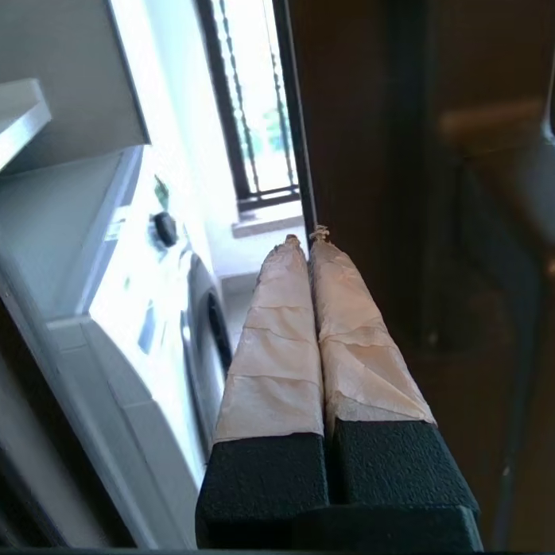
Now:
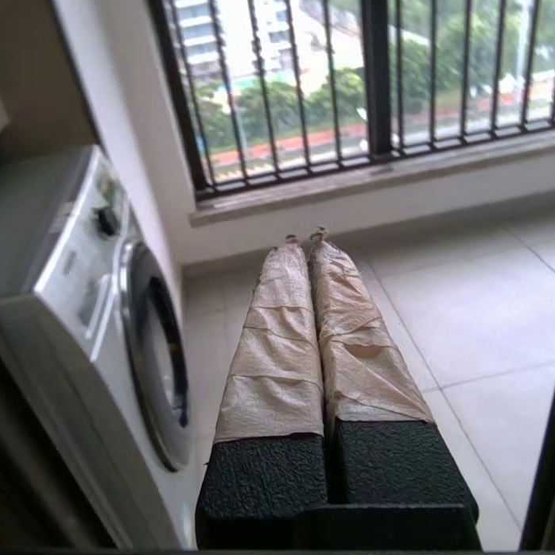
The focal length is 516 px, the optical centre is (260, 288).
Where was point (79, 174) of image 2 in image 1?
[132, 177]
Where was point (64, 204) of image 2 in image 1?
[117, 209]
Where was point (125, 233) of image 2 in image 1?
[180, 243]
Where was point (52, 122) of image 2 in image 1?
[99, 119]
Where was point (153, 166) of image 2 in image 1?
[195, 174]
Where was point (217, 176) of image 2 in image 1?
[262, 185]
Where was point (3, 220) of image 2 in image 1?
[49, 225]
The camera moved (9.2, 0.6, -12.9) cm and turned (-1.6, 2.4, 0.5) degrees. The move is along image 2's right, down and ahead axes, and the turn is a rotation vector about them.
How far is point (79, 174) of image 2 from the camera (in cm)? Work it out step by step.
Match in image 1: (132, 177)
Lens distortion: small
Without the rotation = (132, 177) rotated by (1.6, -2.4, -0.5) degrees = (107, 162)
Disparity in x = 107 - 79 = 28 px
Pixels from centre = 107 - 260 = -153 px
Depth = (focal length × move right - pixels from centre × move ahead) / disparity = (516 × 9.2 - (-153) × (-12.9)) / 28 = (4747.2 - 1973.7) / 28 = 2773.5 / 28 = 99.1 cm
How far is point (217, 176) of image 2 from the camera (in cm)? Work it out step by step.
Match in image 1: (262, 185)
Lens distortion: small
Without the rotation = (262, 185) rotated by (1.6, -2.4, -0.5) degrees = (239, 170)
Disparity in x = 239 - 217 = 22 px
Pixels from centre = 239 - 260 = -21 px
Depth = (focal length × move right - pixels from centre × move ahead) / disparity = (516 × 9.2 - (-21) × (-12.9)) / 22 = (4747.2 - 270.9) / 22 = 4476.3 / 22 = 203.5 cm
